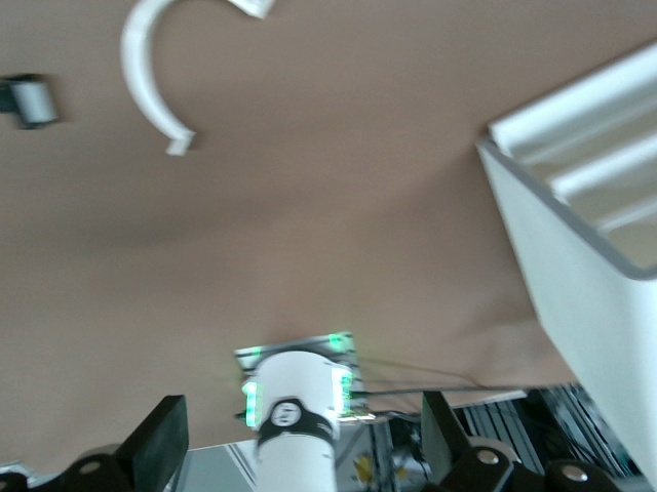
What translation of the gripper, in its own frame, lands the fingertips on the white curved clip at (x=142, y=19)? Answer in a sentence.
The fingertips will meet the white curved clip at (x=142, y=19) after a gripper-frame move of 0.173 m to the left, 0.265 m up and 0.240 m forward.
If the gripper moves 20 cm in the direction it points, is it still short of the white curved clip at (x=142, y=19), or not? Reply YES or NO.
YES
